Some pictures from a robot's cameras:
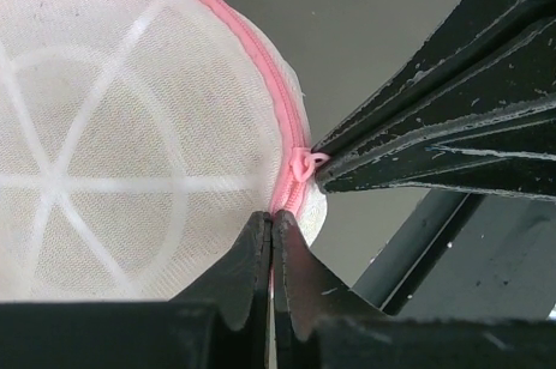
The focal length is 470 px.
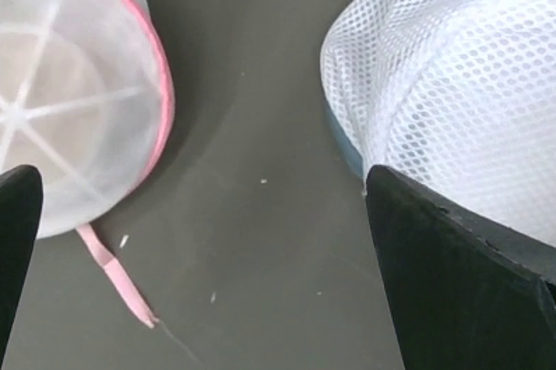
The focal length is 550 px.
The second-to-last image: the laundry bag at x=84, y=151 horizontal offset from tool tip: Left: 61 millimetres
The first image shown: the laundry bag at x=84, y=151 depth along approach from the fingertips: 18 millimetres
